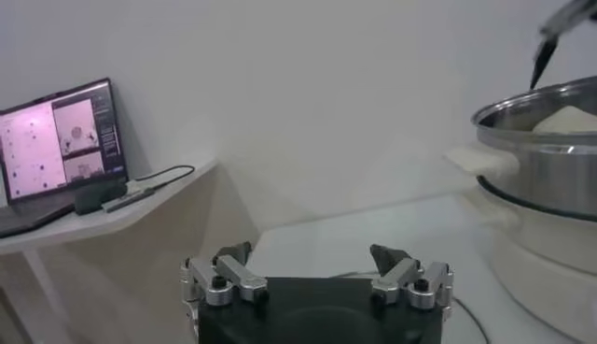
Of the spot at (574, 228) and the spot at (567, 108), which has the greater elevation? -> the spot at (567, 108)
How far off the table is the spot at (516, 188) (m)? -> 0.159 m
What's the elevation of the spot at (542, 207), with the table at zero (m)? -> 0.147 m
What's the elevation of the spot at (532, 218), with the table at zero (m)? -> 0.132 m
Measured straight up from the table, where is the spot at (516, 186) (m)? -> 0.162 m
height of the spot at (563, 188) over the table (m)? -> 0.168 m
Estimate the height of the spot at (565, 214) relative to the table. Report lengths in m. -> 0.146 m
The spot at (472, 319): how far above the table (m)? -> 0.000 m
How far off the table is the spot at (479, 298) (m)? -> 0.000 m
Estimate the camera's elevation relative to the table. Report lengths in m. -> 0.310 m
